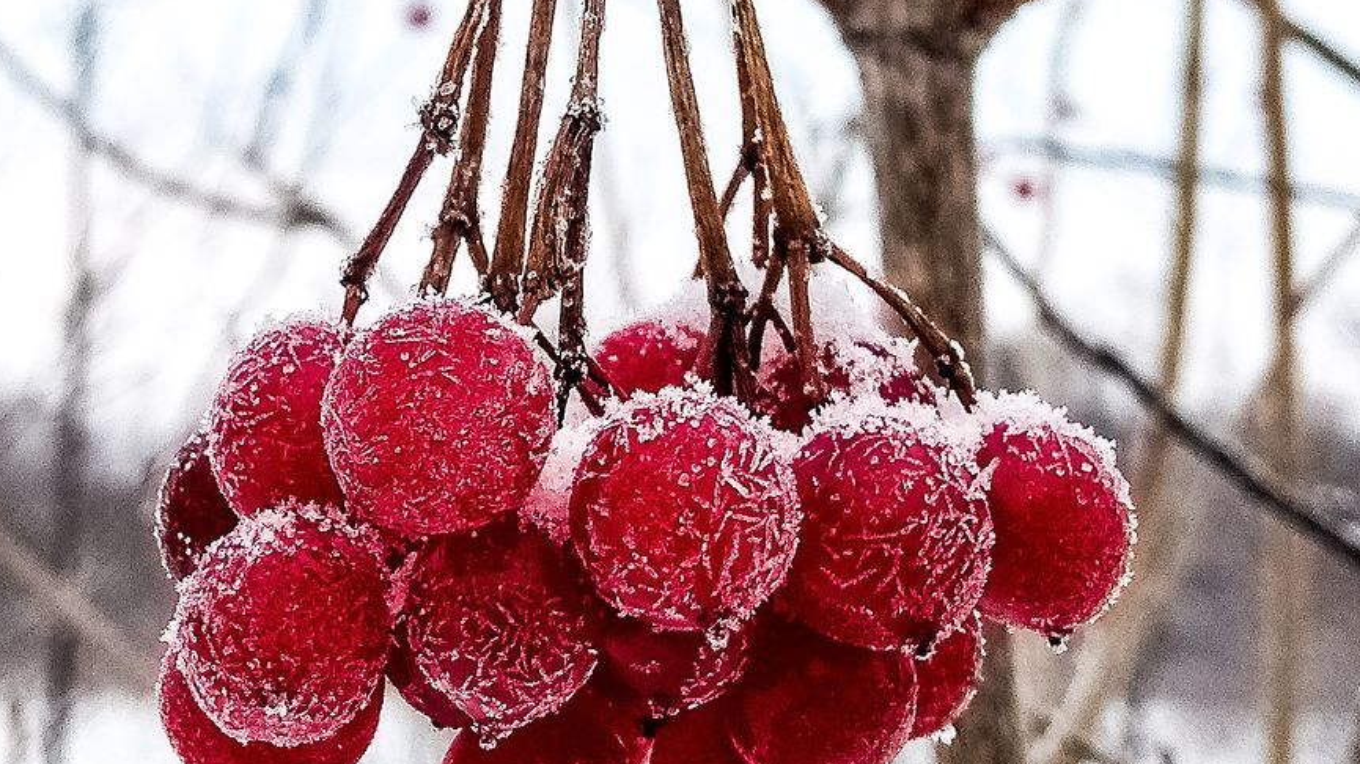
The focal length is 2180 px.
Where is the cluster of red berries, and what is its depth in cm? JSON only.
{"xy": [609, 587], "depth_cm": 8.4}
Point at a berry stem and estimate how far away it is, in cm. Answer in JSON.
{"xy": [574, 131], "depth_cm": 8.5}
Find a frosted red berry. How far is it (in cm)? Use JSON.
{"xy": [437, 418], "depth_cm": 8.3}
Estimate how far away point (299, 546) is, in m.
0.088
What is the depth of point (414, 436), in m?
0.083
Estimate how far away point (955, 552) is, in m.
0.087
